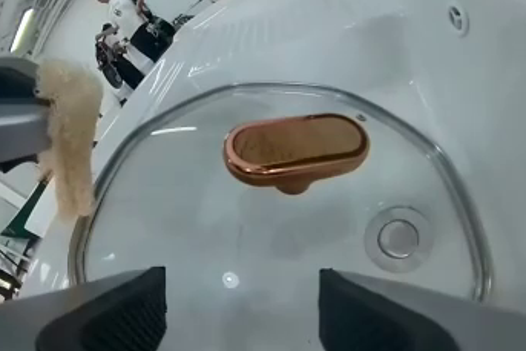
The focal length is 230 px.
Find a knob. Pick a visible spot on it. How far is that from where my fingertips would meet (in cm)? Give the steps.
Where the fingertips would meet: pixel (227, 264), depth ≈ 10.7 cm
Knob: pixel (298, 147), depth ≈ 11.1 cm
Ahead = object depth − fingertip depth = 11.1 − 10.7 = 0.4 cm
Right of the fingertips ≈ 3.5 cm
Down from the fingertips ≈ -5.7 cm
Distance = √(ahead² + right² + down²) = √(0.4² + 3.5² + (-5.7)²) = 6.7 cm
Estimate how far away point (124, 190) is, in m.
0.193
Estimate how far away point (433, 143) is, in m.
0.194
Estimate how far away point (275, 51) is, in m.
0.268
